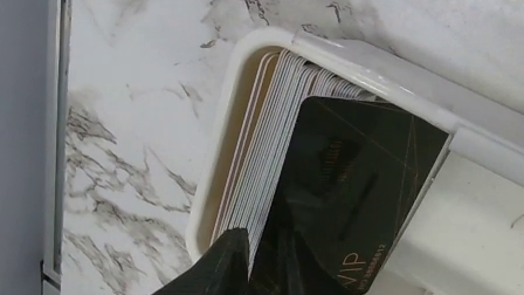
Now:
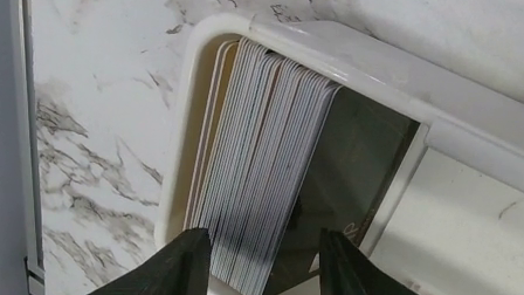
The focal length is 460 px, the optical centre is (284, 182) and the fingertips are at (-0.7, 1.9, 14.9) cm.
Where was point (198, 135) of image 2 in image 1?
[235, 139]
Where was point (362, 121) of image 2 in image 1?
[387, 131]
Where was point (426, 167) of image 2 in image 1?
[446, 177]
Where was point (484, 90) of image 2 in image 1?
[500, 107]
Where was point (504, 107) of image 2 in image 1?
[520, 122]
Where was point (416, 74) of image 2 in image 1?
[439, 89]
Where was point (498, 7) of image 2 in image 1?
[514, 32]
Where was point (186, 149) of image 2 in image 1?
[223, 152]
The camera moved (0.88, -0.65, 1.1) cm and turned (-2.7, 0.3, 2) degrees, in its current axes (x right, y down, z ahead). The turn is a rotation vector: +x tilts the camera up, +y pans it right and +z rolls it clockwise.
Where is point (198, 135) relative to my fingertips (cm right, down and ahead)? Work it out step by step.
In image 1: (235, 139)
Lens distortion: small
Corrected for the turn = (235, 139) rotated by (2.7, -0.3, -2) degrees = (230, 119)
Parallax in x = 230 − 198 = 32 px
Pixels from centre = 230 − 284 = -54 px
Depth = (focal length × move right − pixels from centre × move ahead) / parallax = (460 × 0.88 − (-54) × 1.1) / 32 = (404.8 − (-59.4)) / 32 = 464.2 / 32 = 14.5 cm
Right of the camera = (x − centre x) × depth / focal length = (198 − 284) × 14.5 / 460 = -2.7 cm
Down from the camera = (y − centre y) × depth / focal length = (135 − 182) × 14.5 / 460 = -1.5 cm
From the fingertips = (right, down, depth) − fingertips = (-2.7, -1.5, 14.5) − (-0.7, 1.9, 14.9) = (-2.0, -3.4, -0.4) cm
Between the fingers? no
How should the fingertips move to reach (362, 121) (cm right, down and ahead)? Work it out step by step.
In image 1: (387, 131)
Lens distortion: small
Corrected for the turn = (387, 131) rotated by (2.7, -0.3, -2) degrees = (383, 105)
Parallax in x = 383 − 362 = 21 px
Pixels from centre = 383 − 284 = 99 px
Depth = (focal length × move right − pixels from centre × move ahead) / parallax = (460 × 0.88 − 99 × 1.1) / 21 = (404.8 − 108.9) / 21 = 295.9 / 21 = 14.1 cm
Right of the camera = (x − centre x) × depth / focal length = (362 − 284) × 14.1 / 460 = 2.4 cm
Down from the camera = (y − centre y) × depth / focal length = (121 − 182) × 14.1 / 460 = -1.9 cm
From the fingertips = (right, down, depth) − fingertips = (2.4, -1.9, 14.1) − (-0.7, 1.9, 14.9) = (3.1, -3.8, -0.8) cm
Between the fingers? no
